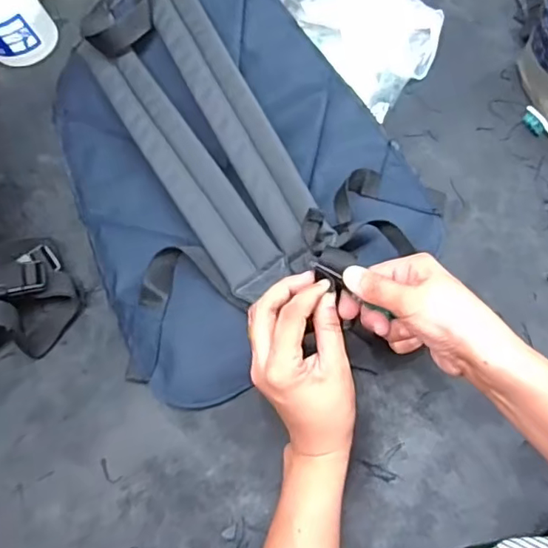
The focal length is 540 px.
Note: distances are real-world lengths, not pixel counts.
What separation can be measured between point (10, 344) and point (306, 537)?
33.3cm

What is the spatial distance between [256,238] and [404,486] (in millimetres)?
253

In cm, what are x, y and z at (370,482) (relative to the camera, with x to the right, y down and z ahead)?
(8.3, 16.8, 44.7)

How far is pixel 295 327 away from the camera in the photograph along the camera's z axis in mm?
366

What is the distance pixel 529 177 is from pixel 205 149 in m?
0.331

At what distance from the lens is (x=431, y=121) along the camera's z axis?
0.554 metres

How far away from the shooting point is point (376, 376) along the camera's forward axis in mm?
477

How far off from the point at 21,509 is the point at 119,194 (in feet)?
0.947

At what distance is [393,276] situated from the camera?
1.247 ft

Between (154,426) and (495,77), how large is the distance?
49.7cm

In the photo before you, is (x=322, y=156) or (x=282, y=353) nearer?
(x=282, y=353)

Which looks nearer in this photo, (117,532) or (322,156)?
(117,532)

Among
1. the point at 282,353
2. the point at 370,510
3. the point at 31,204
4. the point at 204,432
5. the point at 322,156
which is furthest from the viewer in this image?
the point at 31,204

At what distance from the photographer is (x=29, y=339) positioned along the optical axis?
0.539 m

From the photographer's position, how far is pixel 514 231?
494 millimetres

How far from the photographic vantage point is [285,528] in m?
0.376

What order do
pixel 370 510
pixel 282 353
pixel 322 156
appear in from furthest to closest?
pixel 322 156
pixel 370 510
pixel 282 353

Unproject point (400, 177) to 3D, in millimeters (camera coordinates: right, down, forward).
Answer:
(131, -99, 523)

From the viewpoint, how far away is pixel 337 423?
380 millimetres

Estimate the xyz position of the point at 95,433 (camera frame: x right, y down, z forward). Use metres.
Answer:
(-0.147, 0.133, 0.505)

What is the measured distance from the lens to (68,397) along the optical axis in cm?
52.6

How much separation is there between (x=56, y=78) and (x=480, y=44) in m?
0.496

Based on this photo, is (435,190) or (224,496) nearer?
(224,496)
